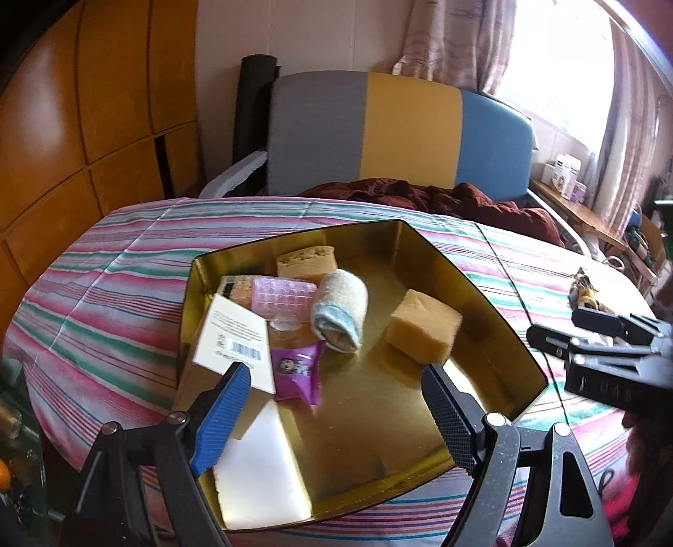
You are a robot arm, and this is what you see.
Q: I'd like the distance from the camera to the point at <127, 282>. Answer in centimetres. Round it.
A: That's 31 cm.
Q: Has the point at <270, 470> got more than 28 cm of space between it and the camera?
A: no
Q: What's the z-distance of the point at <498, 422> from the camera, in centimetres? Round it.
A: The depth is 7 cm.
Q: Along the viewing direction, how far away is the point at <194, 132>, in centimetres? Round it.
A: The camera is 102 cm from the point at <194, 132>.
